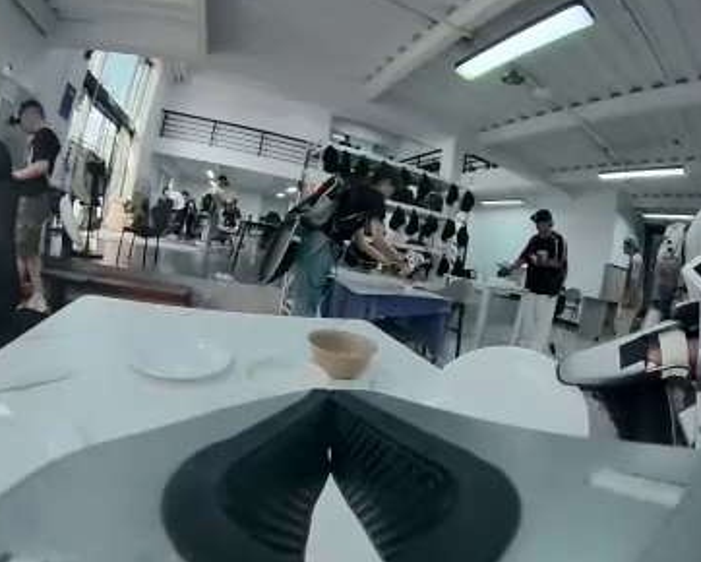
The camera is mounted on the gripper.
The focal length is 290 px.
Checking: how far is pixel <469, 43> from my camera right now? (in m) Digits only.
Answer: 2.05
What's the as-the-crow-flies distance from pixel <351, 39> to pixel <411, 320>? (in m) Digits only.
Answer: 2.67
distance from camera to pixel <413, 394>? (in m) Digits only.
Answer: 0.44
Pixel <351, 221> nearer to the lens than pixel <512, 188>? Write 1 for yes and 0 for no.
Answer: 1
